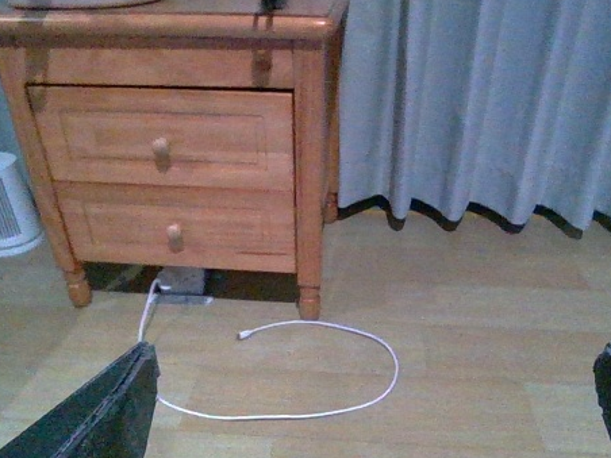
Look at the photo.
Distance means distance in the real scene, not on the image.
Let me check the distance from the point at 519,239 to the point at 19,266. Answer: Around 107.3 centimeters, point to point.
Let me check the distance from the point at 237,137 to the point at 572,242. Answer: Around 82.3 centimeters, point to point.
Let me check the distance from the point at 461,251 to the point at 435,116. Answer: Around 30.8 centimeters, point to point.
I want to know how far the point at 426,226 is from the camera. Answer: It's about 125.5 centimeters away.
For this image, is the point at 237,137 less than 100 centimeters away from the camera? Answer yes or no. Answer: Yes.
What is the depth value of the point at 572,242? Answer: 118.9 centimeters or so.
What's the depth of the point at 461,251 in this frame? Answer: Maybe 116.5 centimeters.
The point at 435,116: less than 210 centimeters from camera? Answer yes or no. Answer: Yes.
